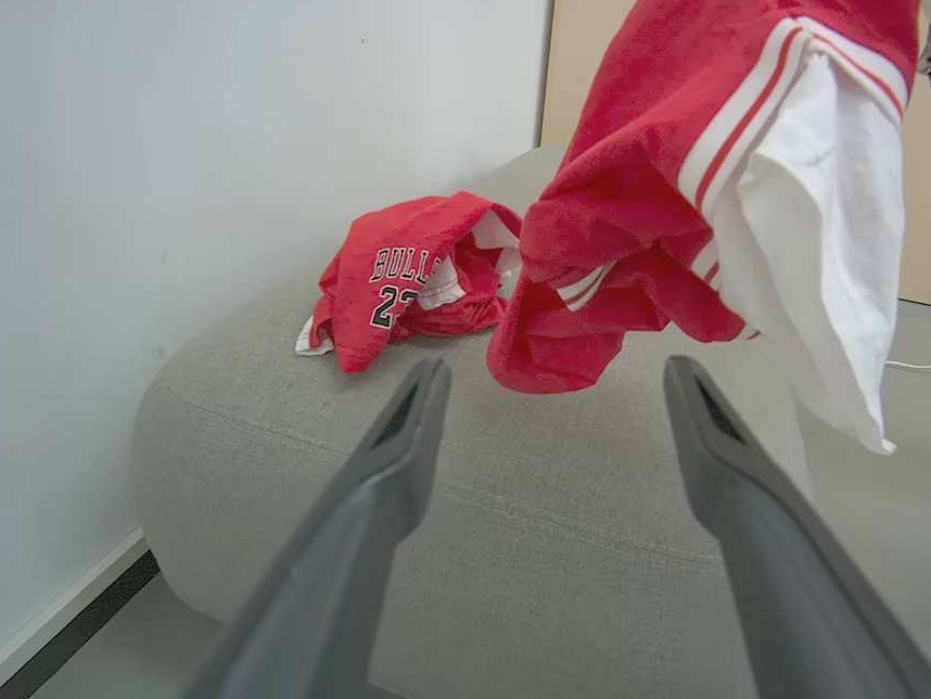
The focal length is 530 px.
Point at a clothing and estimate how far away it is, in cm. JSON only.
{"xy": [409, 279], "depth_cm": 39.1}
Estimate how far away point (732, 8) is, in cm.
18.6
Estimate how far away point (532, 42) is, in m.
1.383
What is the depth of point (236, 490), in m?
0.387
